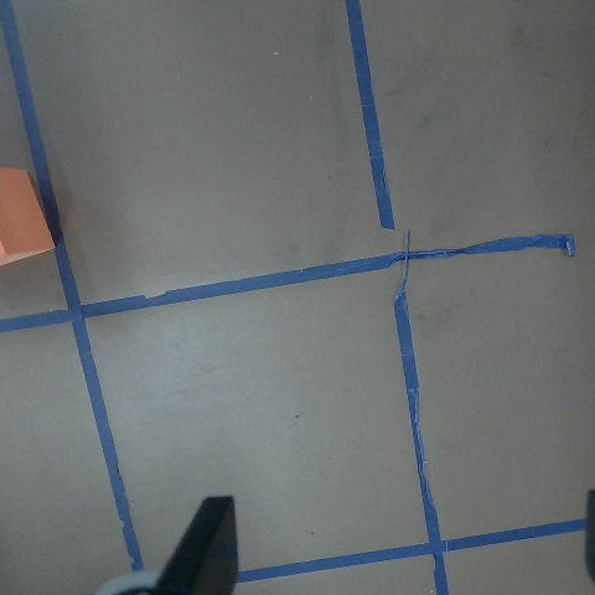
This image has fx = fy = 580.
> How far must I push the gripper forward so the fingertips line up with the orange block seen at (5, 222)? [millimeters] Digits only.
229
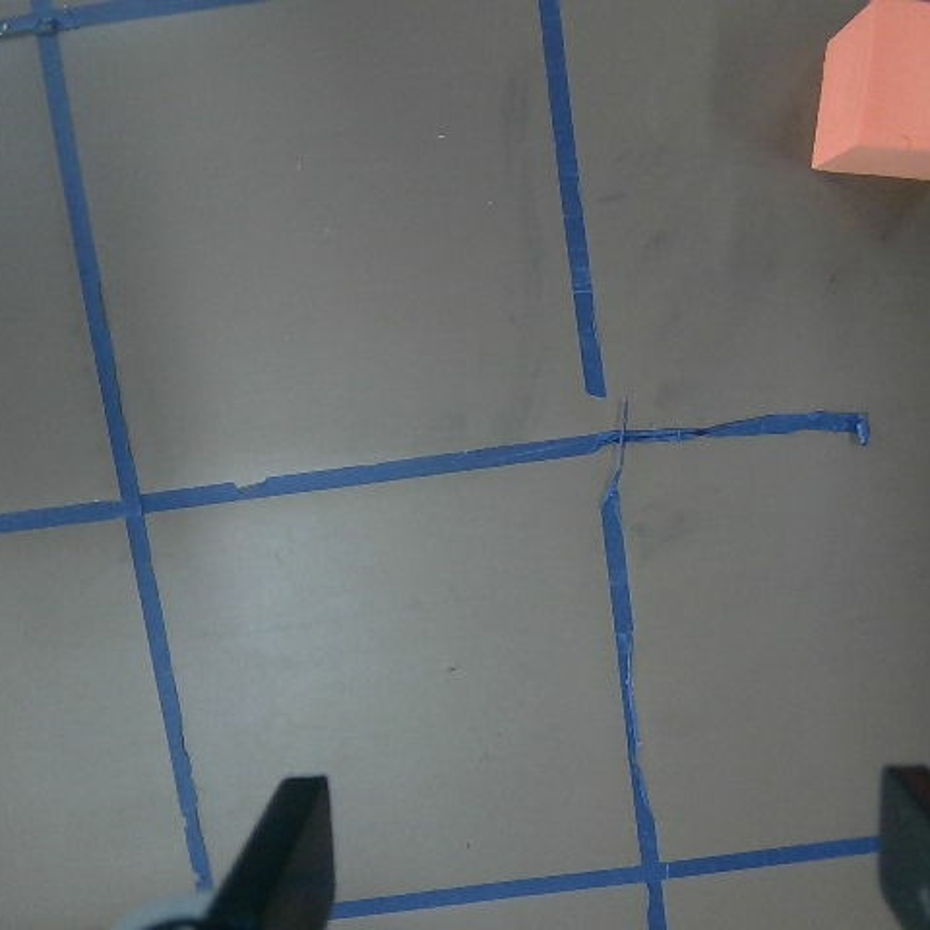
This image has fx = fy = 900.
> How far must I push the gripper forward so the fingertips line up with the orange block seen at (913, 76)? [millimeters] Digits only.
244
